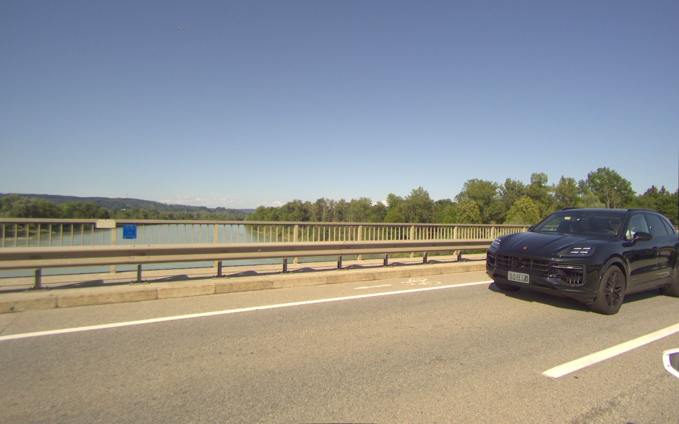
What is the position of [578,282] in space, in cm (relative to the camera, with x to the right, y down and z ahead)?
(375, 105, 554)

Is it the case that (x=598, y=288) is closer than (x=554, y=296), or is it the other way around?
(x=598, y=288)

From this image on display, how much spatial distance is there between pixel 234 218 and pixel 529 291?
6.15 metres

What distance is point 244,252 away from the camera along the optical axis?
6.56m

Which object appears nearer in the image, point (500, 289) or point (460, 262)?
point (500, 289)

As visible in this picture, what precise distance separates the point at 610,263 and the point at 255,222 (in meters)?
6.90

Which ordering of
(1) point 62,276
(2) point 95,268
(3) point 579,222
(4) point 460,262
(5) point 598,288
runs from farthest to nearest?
(4) point 460,262 → (3) point 579,222 → (2) point 95,268 → (1) point 62,276 → (5) point 598,288

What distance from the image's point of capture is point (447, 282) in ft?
24.1

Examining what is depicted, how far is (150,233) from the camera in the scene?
6.97 metres

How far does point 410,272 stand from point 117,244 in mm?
5985

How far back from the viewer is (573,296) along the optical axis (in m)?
6.58

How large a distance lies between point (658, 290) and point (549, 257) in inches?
150

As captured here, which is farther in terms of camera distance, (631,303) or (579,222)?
(579,222)

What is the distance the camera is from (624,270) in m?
5.77

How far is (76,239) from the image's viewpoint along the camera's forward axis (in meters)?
6.40

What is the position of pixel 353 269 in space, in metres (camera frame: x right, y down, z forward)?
(0.25, 1.18, 7.86)

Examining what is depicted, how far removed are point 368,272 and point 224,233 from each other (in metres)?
3.32

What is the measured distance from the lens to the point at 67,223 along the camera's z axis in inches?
251

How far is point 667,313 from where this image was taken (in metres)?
5.65

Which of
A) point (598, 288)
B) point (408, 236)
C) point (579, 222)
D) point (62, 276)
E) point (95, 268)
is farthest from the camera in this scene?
point (408, 236)

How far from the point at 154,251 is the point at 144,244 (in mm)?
207

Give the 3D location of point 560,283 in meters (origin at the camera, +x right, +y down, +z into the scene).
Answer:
(3.53, 1.07, 5.62)

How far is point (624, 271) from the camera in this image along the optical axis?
5811mm
